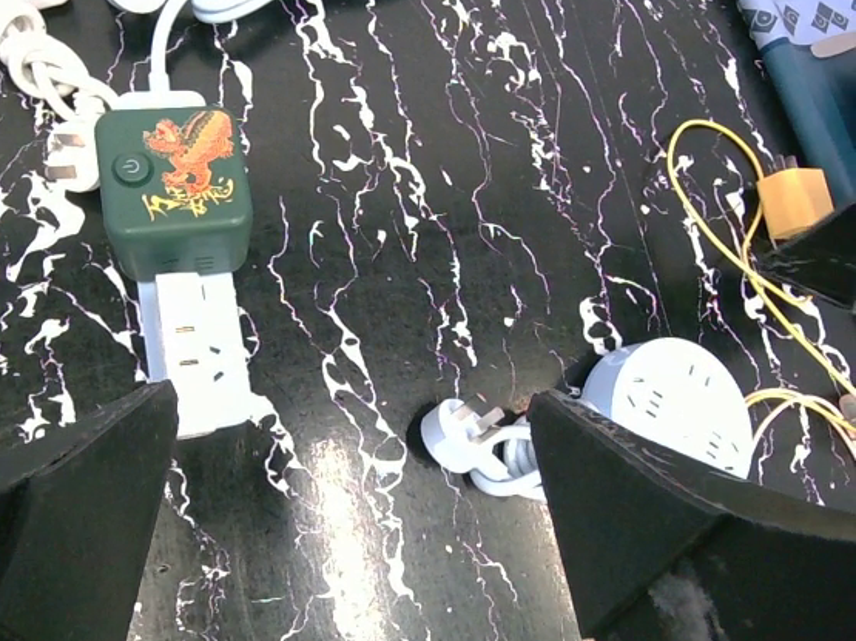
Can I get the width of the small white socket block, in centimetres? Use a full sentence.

To grasp the small white socket block, the gripper must open about 4.4 cm.

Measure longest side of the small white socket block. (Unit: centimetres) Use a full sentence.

Along its longest axis, the small white socket block measures 6.2 cm.

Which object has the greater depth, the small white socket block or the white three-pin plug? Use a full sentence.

Measured from the camera, the farther of the small white socket block and the white three-pin plug is the white three-pin plug.

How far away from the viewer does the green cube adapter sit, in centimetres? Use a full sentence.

The z-distance from the camera to the green cube adapter is 23.4 cm.

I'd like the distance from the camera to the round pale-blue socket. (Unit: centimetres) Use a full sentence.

The image puts the round pale-blue socket at a depth of 33.5 cm.

